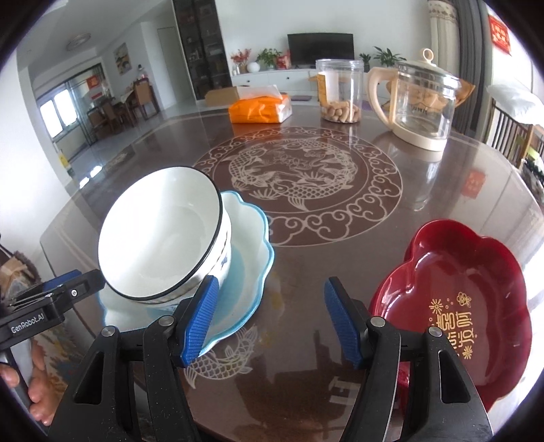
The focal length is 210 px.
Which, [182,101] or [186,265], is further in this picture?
[182,101]

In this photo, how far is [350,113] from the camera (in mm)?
411

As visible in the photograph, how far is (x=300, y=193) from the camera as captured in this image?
276mm

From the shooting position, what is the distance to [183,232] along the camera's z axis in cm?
17.1

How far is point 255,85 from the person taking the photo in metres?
2.538

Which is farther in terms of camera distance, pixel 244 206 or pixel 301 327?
pixel 244 206

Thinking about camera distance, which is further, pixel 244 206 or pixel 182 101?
pixel 182 101

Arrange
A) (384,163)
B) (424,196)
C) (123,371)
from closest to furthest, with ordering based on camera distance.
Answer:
(123,371)
(424,196)
(384,163)

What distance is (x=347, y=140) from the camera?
37.0 cm

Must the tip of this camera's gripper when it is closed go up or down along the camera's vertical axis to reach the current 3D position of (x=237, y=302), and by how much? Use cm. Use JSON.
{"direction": "down", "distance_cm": 3.0}

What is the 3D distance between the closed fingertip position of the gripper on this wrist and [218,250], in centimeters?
3.9

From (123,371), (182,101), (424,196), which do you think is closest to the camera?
(123,371)

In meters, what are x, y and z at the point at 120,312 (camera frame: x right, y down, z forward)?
(-0.136, 0.080, 0.145)

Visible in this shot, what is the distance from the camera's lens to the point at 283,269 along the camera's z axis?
0.662ft

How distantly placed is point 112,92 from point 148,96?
5.377 ft

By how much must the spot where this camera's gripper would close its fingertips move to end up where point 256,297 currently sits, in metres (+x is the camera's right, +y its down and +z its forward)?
(-0.009, 0.010, 0.000)

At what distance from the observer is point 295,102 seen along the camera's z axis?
7.338ft

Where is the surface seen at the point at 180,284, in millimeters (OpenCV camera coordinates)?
(-51, 34, 110)

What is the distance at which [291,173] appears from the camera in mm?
310

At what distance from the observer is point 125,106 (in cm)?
295.5

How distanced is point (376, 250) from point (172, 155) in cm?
45.9

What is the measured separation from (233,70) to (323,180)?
10.457 feet

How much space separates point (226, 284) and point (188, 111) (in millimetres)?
3646

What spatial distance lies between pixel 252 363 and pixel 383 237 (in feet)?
0.600

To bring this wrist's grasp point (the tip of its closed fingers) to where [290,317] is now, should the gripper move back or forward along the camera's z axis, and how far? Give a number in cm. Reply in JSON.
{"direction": "forward", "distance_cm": 3.8}

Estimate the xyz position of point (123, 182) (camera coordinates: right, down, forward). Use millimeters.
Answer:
(-343, -101, 402)

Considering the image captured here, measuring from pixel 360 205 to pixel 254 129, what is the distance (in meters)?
0.330
